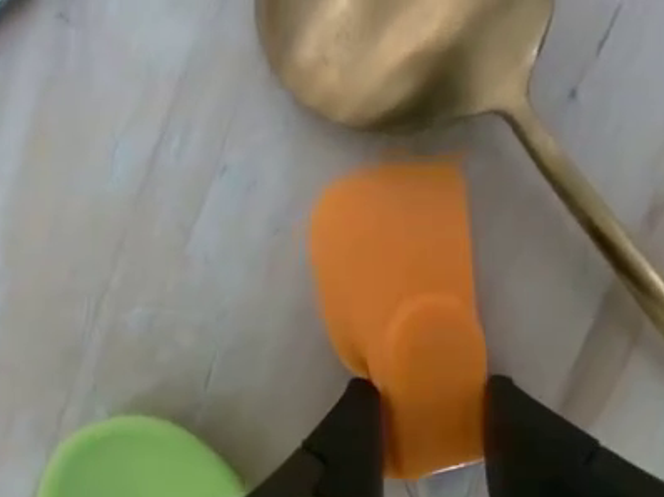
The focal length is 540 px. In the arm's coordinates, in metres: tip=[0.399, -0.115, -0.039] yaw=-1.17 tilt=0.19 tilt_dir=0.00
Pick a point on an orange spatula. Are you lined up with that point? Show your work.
Orange spatula: pixel (404, 339)
Spot straight below the gripper: (432, 398)
Error right in the picture ≈ -0.006 m
Error up in the picture ≈ 0.013 m
Picture right, in the arm's axes = (cos(yaw), sin(yaw)) = (cos(-1.17), sin(-1.17)) = (0.390, -0.921)
Picture up, in the arm's axes = (-sin(yaw), cos(yaw)) = (0.921, 0.390)
Move = error right × picture right + error up × picture up = -0.006 × (0.390, -0.921) + 0.013 × (0.921, 0.390) = (0.010, 0.011) m
New position = tip + move = (0.399, -0.115) + (0.010, 0.011) = (0.409, -0.104) m
Length of the move = √(0.010² + 0.011²) = 0.015 m
Lined up (within 0.02 m)? 0.015 < 0.02, so yes
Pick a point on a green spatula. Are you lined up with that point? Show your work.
Green spatula: pixel (132, 471)
Spot straight below the gripper: (432, 398)
Error right in the picture ≈ -0.060 m
Error up in the picture ≈ -0.015 m
Picture right, in the arm's axes = (cos(yaw), sin(yaw)) = (cos(-1.17), sin(-1.17)) = (0.390, -0.921)
Picture up, in the arm's axes = (-sin(yaw), cos(yaw)) = (0.921, 0.390)
Move = error right × picture right + error up × picture up = -0.060 × (0.390, -0.921) + (-0.015) × (0.921, 0.390) = (-0.037, 0.049) m
New position = tip + move = (0.399, -0.115) + (-0.037, 0.049) = (0.362, -0.066) m
Length of the move = √((-0.037)² + 0.049²) = 0.061 m
Lined up (within 0.02 m)? 0.061 ≥ 0.02, so no
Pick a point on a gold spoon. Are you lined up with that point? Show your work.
Gold spoon: pixel (404, 57)
Spot straight below the gripper: (432, 398)
Error right in the picture ≈ -0.007 m
Error up in the picture ≈ 0.064 m
Picture right, in the arm's axes = (cos(yaw), sin(yaw)) = (cos(-1.17), sin(-1.17)) = (0.390, -0.921)
Picture up, in the arm's axes = (-sin(yaw), cos(yaw)) = (0.921, 0.390)
Move = error right × picture right + error up × picture up = -0.007 × (0.390, -0.921) + 0.064 × (0.921, 0.390) = (0.056, 0.031) m
New position = tip + move = (0.399, -0.115) + (0.056, 0.031) = (0.455, -0.084) m
Length of the move = √(0.056² + 0.031²) = 0.064 m
Lined up (within 0.02 m)? 0.064 ≥ 0.02, so no
